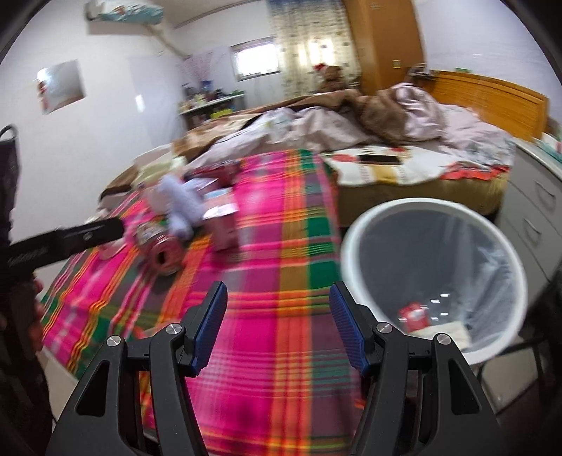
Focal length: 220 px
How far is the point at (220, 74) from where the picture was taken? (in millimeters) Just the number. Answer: 2144
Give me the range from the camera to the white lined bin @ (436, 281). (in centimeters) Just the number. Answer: 26.8
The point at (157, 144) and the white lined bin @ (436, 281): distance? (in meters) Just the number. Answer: 2.314
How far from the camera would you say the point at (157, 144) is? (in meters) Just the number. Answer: 1.808
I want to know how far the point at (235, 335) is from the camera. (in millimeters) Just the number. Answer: 172
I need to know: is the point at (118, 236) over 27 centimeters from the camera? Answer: no
